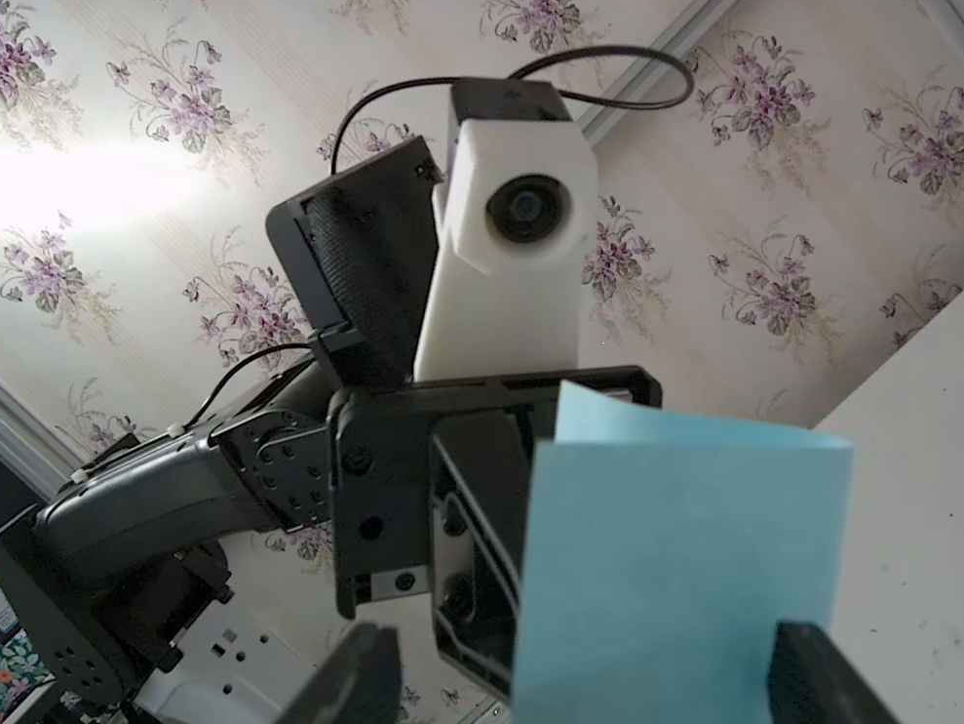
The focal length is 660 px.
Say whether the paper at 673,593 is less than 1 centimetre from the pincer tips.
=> Nope
